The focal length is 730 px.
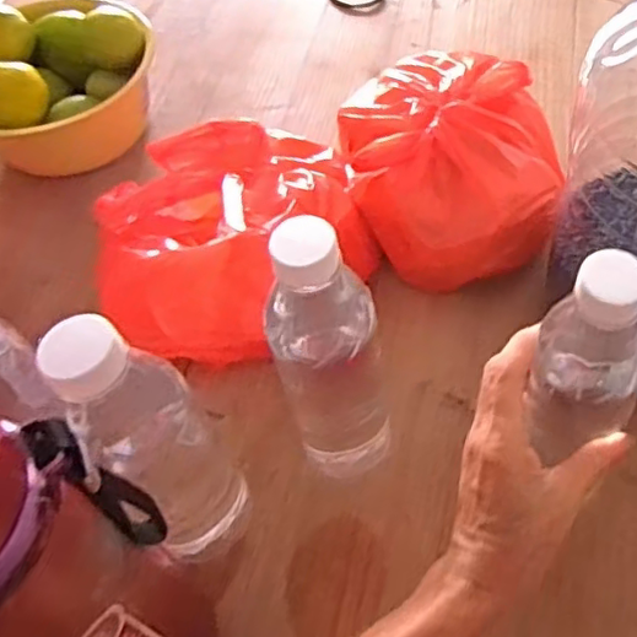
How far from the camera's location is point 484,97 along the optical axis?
0.56 m

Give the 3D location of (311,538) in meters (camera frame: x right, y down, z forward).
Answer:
(0.001, 0.136, 0.516)

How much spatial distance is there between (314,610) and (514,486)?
0.563ft

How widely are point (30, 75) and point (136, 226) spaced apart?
0.612 ft

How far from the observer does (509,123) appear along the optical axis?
1.857 feet

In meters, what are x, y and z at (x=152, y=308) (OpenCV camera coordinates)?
(-0.115, -0.013, 0.574)

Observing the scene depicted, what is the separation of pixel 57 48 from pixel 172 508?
0.42 metres

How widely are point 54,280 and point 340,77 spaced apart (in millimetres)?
333

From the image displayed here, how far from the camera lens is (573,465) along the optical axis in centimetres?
39.5

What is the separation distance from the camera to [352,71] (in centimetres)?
75.7

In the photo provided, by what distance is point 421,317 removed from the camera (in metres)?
0.60

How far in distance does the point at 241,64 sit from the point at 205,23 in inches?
3.53

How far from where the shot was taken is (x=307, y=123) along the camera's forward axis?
0.73m

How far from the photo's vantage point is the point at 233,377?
590 mm

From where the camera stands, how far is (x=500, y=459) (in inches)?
15.10

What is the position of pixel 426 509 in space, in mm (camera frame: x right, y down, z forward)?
(75, 122, 509)

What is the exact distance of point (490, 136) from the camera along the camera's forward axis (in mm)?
547

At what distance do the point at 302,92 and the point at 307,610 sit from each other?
0.48 metres
